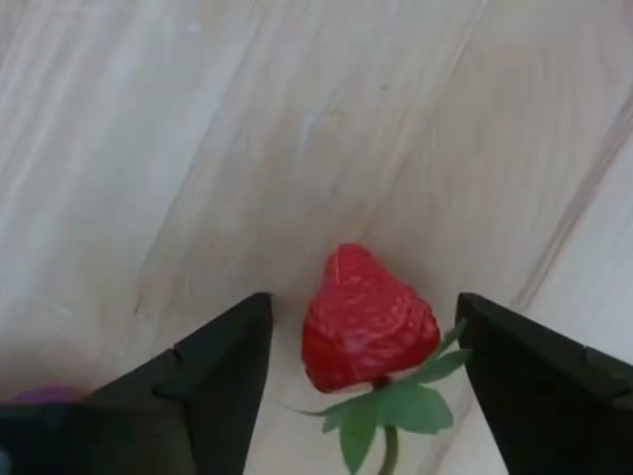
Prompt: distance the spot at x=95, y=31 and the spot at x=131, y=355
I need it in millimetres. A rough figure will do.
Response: 77

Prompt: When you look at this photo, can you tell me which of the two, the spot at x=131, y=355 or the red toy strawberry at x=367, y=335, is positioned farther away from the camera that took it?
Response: spot at x=131, y=355

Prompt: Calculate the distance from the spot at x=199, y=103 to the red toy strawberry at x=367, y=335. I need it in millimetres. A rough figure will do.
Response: 66

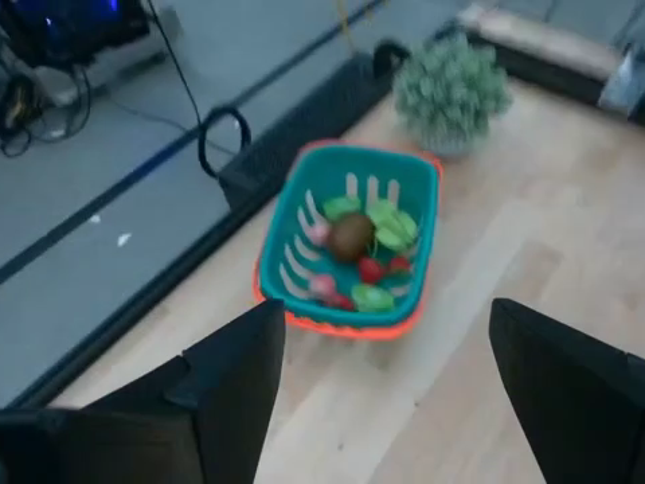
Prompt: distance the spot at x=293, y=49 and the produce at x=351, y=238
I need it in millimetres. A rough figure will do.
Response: 1986

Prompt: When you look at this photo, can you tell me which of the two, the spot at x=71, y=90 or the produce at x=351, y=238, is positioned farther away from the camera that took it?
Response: spot at x=71, y=90

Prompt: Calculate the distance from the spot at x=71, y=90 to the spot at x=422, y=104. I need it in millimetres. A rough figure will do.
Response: 2047

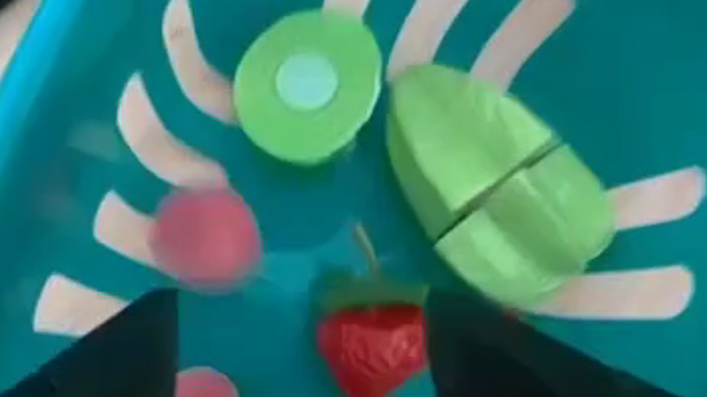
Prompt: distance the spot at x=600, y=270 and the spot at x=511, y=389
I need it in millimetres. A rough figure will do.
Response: 129

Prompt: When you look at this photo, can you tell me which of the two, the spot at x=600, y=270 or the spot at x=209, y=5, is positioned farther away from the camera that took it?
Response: spot at x=600, y=270

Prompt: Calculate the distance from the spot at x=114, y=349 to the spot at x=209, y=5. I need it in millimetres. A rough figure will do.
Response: 117

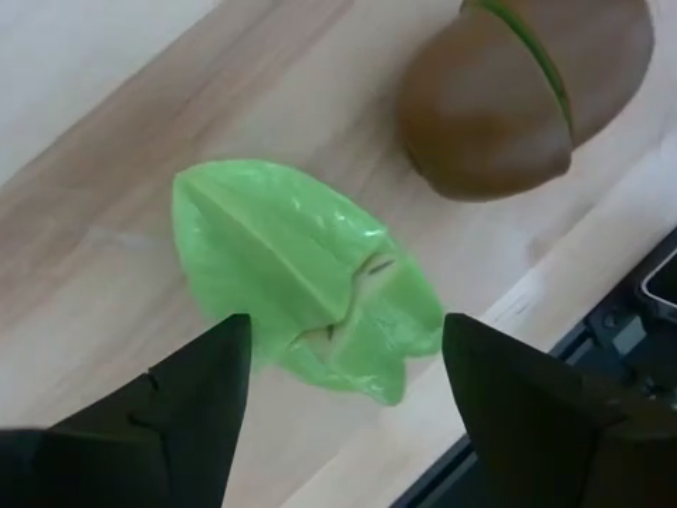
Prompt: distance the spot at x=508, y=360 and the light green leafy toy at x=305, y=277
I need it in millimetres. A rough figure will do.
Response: 50

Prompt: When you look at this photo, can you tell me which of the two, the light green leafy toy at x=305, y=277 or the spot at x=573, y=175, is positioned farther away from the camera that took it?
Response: spot at x=573, y=175

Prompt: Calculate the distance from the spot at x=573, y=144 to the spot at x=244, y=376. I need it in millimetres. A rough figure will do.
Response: 96

